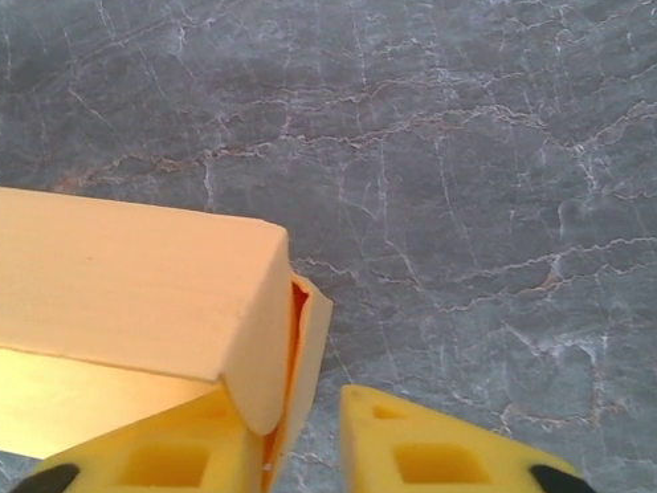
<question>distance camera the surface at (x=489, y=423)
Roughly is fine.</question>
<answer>Depth: 19 cm.</answer>
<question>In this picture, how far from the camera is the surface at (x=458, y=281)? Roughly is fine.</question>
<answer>Close to 20 cm.</answer>
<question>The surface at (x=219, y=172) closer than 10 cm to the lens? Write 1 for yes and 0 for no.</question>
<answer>0</answer>
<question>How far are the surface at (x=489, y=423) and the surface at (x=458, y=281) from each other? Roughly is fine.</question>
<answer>That's roughly 5 cm.</answer>
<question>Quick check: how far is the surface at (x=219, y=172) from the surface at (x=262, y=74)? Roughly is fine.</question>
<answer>Around 5 cm.</answer>
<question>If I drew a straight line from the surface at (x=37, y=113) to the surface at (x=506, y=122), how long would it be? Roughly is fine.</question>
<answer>About 20 cm, straight-line.</answer>
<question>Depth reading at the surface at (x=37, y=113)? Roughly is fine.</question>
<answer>About 21 cm from the camera.</answer>
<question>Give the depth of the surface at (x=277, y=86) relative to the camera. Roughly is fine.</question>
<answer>Its depth is about 21 cm.</answer>
